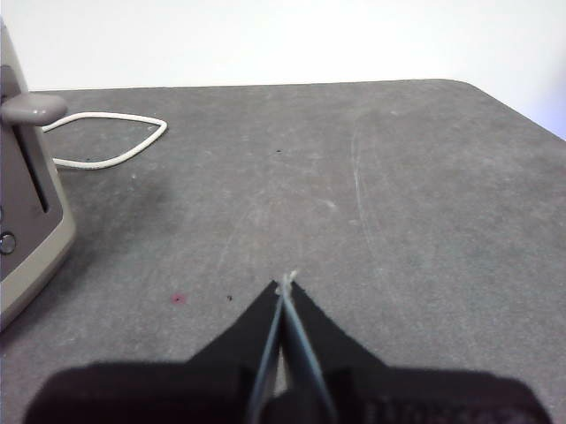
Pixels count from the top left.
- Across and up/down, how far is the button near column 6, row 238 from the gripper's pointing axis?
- In the tool frame, pointing the fingers straight at the button near column 6, row 238 calls for a shift of 169 millimeters to the left and 30 millimeters down.
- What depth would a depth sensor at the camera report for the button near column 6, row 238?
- It's roughly 239 millimeters from the lens.
